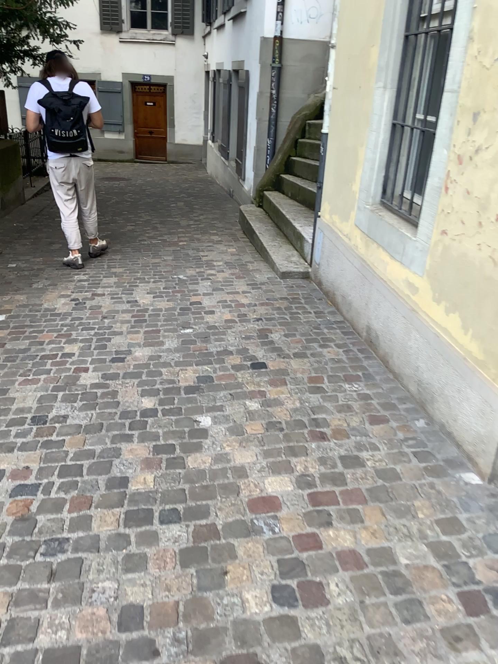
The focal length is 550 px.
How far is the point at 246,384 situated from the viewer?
2855 mm

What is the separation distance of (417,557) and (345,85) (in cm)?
299

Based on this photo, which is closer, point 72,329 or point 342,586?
point 342,586

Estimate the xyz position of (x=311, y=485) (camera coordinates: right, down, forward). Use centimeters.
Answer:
(24, 61, 209)

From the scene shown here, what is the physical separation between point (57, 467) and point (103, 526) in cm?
43

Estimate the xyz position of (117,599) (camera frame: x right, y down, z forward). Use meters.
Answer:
(-0.39, 0.81, 1.62)

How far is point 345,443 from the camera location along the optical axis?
2.35 meters

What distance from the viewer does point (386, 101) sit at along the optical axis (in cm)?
327

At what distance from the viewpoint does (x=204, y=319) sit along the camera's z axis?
146 inches

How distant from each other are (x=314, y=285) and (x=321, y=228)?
0.56 meters

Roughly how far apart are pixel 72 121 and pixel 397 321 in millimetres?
3150

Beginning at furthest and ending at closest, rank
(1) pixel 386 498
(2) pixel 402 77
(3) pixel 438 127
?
(2) pixel 402 77
(3) pixel 438 127
(1) pixel 386 498

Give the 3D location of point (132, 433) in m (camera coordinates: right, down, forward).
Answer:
(-0.51, 0.48, 2.44)

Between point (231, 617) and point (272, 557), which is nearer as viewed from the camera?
point (231, 617)

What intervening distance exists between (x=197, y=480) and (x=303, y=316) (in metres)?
1.83

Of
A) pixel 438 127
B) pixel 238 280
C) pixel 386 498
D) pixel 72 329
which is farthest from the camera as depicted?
pixel 238 280

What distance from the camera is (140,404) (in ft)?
8.77

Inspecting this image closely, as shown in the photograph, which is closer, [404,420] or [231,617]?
[231,617]

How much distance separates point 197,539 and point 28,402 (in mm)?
1283

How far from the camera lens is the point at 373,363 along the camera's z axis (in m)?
3.09

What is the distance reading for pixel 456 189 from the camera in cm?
225

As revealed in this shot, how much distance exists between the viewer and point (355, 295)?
3.49 meters

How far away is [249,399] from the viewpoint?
107 inches
